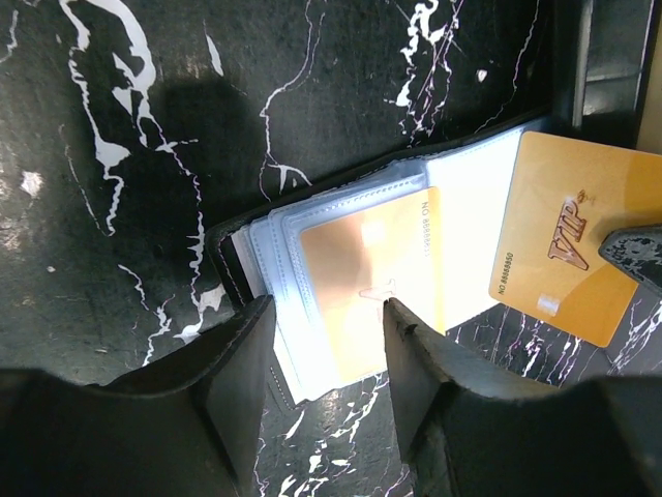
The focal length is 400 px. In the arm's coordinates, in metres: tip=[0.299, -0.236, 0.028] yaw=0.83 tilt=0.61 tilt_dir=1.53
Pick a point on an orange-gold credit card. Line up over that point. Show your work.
Orange-gold credit card: pixel (577, 191)
Going straight down, the gripper lands at: (321, 297)
Error right in the image ≈ 0.094 m
Error up in the image ≈ 0.038 m
Image right, in the arm's axes = (cos(yaw), sin(yaw)) = (cos(0.83), sin(0.83)) = (0.675, 0.738)
Image up, in the arm's axes = (-sin(yaw), cos(yaw)) = (-0.738, 0.675)
Move = error right * image right + error up * image up = 0.094 * (0.675, 0.738) + 0.038 * (-0.738, 0.675) = (0.035, 0.095) m
Target = tip + move = (0.299, -0.236) + (0.035, 0.095) = (0.334, -0.141) m
Distance to move = sqrt(0.035^2 + 0.095^2) = 0.101 m
Lined up before the move (within 0.02 m)? 0.101 >= 0.02, so no
